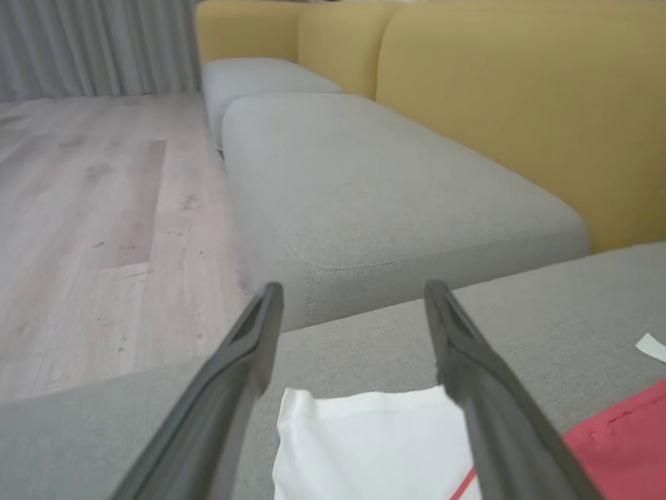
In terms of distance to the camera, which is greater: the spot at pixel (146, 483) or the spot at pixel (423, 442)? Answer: The spot at pixel (423, 442)
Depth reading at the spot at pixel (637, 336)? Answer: 0.30 m
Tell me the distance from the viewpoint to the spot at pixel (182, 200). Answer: 1.37 m
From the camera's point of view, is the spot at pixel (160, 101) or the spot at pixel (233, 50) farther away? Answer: The spot at pixel (160, 101)
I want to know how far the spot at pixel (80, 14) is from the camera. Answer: 2.64 m
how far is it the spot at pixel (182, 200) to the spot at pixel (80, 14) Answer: 2.36 m
